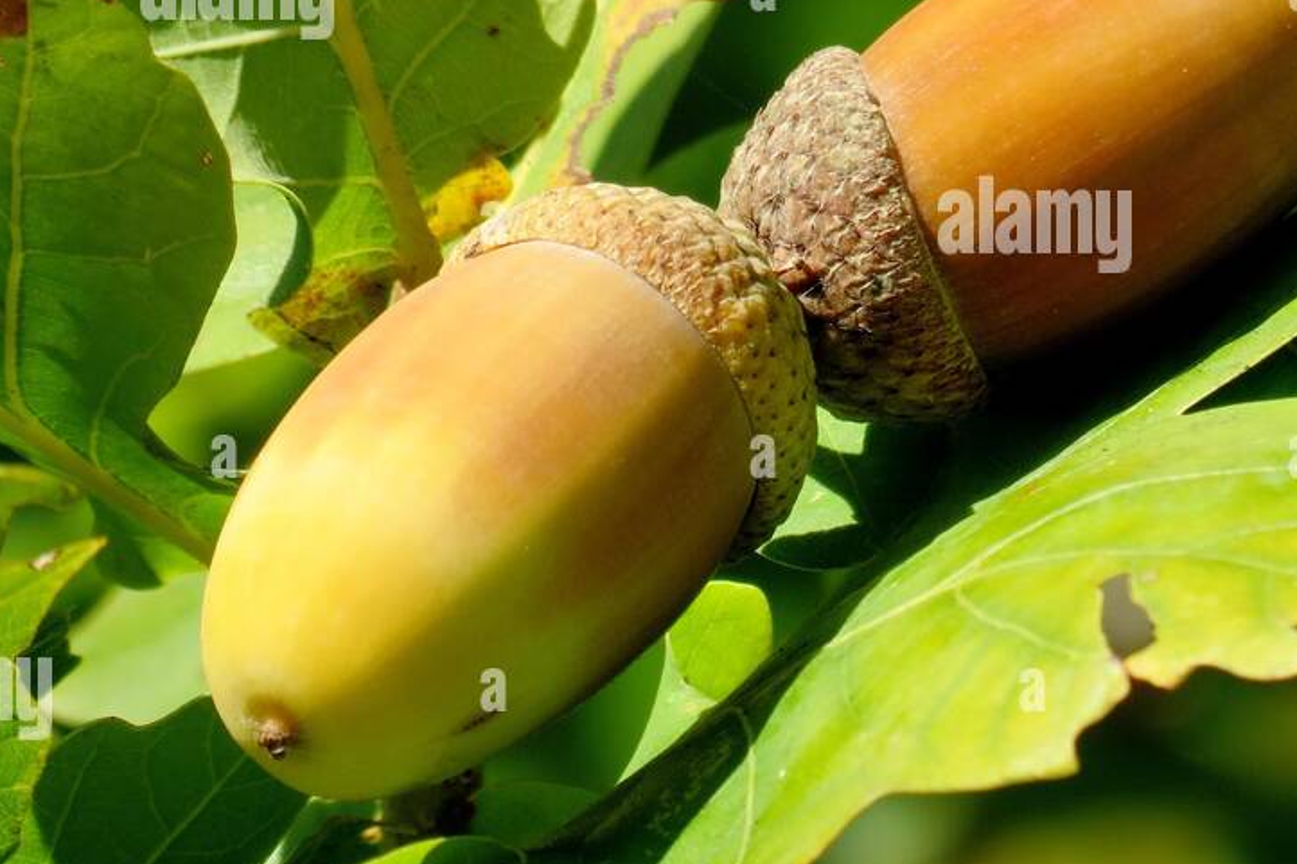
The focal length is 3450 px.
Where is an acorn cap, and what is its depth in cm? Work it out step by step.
Position in the image: (850, 248)
Edge pixels: (785, 81), (926, 421)
Apparent span = √((926 - 785)² + (421 - 81)²) = 368 px
Actual span ≈ 1.7 cm
Distance = focal length × actual span / apparent span = 3450 × 1.7 / 368 = 15.9 cm
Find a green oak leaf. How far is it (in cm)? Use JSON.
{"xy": [1037, 638], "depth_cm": 13.3}
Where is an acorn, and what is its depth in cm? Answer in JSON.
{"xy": [1066, 130], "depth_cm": 15.4}
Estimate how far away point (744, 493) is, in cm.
15.1
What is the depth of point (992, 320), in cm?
15.6
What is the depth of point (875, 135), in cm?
15.7
